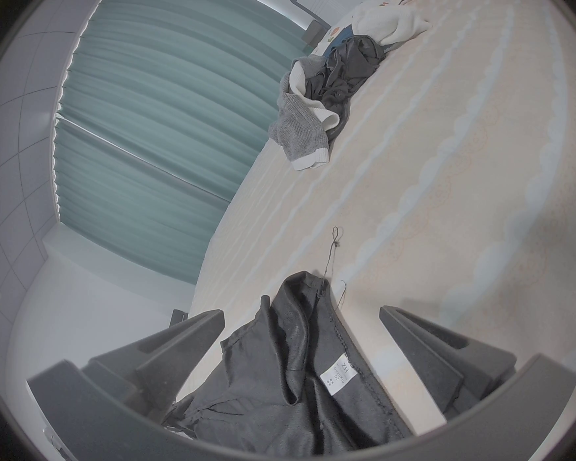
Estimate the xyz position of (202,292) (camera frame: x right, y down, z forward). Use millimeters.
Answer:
(-457, 329, 835)

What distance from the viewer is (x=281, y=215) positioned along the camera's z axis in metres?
0.321

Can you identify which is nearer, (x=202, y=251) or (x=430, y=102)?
(x=430, y=102)

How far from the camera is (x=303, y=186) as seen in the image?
11.43 inches

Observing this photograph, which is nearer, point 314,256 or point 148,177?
point 314,256

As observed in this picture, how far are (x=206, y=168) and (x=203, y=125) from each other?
1.308 ft

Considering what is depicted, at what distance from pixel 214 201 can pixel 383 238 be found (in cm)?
181.2

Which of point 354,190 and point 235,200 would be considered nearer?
point 354,190

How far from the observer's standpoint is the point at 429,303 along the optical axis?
0.079 m

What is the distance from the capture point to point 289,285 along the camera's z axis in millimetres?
177

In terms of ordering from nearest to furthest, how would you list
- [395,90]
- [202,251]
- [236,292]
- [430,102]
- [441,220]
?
[441,220], [430,102], [395,90], [236,292], [202,251]

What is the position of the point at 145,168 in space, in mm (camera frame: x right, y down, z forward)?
(-1418, -600, 1352)

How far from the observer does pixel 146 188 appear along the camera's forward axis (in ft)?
4.825

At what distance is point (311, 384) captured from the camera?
0.372 feet

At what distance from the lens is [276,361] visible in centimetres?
14.9

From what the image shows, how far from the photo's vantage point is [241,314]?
0.989 feet

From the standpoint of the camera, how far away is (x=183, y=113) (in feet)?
3.753

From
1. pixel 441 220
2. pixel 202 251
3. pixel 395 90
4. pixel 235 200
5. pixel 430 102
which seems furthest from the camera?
pixel 202 251

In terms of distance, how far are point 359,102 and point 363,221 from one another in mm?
247

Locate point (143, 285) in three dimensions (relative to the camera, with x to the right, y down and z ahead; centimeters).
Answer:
(-202.1, 76.6, 192.5)

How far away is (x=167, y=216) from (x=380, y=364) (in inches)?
85.97

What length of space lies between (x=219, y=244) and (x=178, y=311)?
196.6 centimetres

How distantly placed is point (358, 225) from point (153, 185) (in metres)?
2.021
